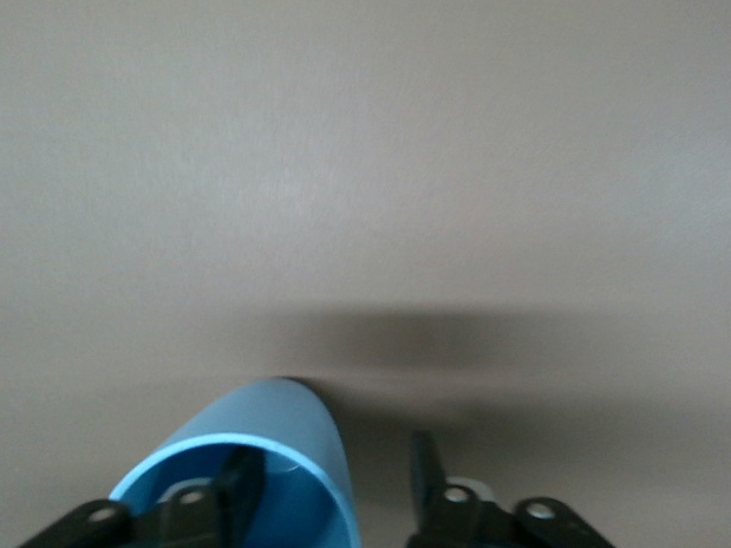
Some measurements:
Q1. Find the distance between the spot at 228,523 and the camera.
A1. ~118 millimeters

Q2. what is distance of the small light-blue tapered cup seen at 268,413 to the camera
A2. ~159 millimeters

Q3. Less than 100 millimeters from the camera: is that where the spot at 620,292 is? (Y/N)
A3. N

